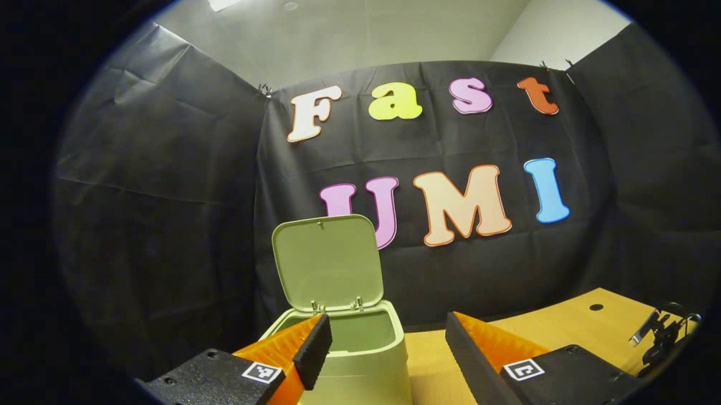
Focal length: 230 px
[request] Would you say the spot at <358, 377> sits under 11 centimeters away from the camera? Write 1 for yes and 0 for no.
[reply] 0
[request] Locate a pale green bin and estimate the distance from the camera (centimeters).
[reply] <361, 376>, 19.0 centimeters
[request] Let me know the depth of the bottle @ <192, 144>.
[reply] The camera can't see the bottle from here.
